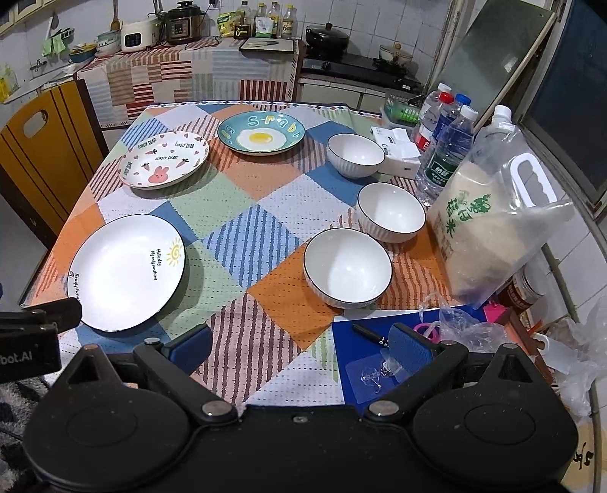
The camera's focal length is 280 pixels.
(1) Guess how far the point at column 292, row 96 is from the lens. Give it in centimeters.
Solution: approx. 139.1cm
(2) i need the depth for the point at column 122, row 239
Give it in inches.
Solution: approx. 15.7in
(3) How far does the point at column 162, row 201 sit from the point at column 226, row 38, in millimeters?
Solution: approx. 1497mm
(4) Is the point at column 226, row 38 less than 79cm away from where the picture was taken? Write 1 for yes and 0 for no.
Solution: 0
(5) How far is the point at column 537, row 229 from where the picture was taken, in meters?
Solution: approx. 0.284m
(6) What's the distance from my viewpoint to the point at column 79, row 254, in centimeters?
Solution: approx. 35.3cm
